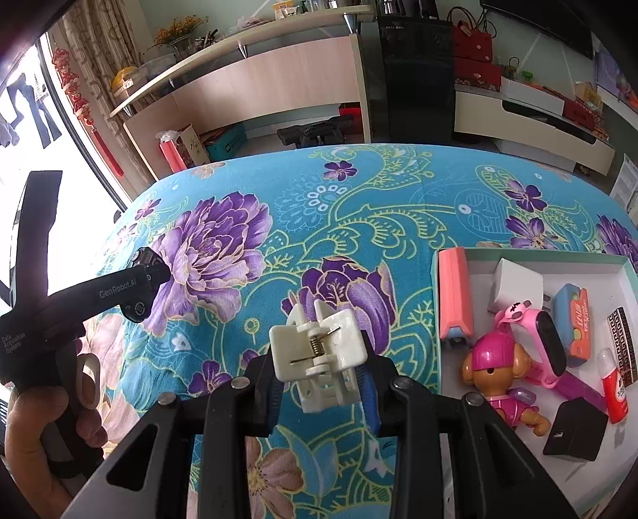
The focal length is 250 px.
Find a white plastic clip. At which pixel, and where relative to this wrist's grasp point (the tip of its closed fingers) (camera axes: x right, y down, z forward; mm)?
(319, 343), offset (-1, -9, -33)

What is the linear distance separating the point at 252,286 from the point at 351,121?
1.214m

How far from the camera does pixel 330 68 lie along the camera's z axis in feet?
3.057

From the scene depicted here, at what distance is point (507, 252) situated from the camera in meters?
0.158

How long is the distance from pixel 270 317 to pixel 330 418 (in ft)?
0.315

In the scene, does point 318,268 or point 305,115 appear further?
point 305,115

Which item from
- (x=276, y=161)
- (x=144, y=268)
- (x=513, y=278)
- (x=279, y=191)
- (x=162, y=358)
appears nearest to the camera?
(x=513, y=278)

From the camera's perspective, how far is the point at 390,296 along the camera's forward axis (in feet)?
0.622

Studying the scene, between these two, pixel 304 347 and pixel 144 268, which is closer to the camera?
pixel 304 347

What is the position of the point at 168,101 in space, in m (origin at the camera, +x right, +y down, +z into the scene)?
(-0.975, -1.130, 1.071)

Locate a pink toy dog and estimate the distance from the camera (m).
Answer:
(498, 371), 0.105 m

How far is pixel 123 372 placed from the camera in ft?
0.614

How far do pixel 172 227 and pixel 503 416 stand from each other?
0.422 m

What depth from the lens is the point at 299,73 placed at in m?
0.976

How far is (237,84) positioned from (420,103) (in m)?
1.017

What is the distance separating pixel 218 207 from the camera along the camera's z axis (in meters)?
0.315

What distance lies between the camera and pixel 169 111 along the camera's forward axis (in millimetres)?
1103

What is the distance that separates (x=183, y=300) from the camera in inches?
9.08

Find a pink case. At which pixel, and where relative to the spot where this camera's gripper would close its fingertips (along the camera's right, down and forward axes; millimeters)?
(455, 291), offset (87, -26, 9)

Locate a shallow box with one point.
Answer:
(530, 253)

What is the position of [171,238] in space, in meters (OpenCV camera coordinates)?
(-0.206, -0.051, 0.298)
